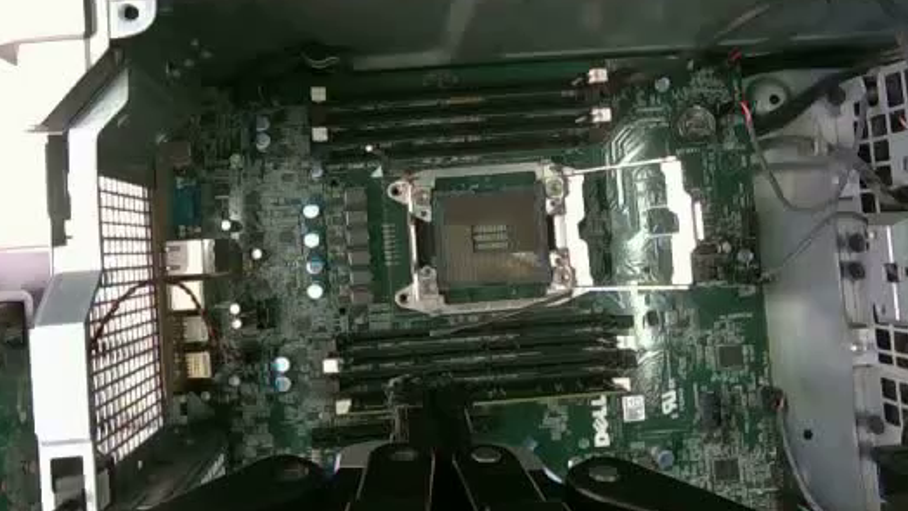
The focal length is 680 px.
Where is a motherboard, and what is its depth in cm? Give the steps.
Position in the image: (527, 236)
Opposite edges: (198, 286), (759, 286)
Span in the image = 759 - 198 = 561 px
Physical span: about 28.9 cm
Depth = focal length * physical span / span in the image = 680 * 28.9 / 561 = 35.0 cm
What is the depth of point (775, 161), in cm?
37.9
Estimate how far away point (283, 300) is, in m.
0.353
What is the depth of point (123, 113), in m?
0.231
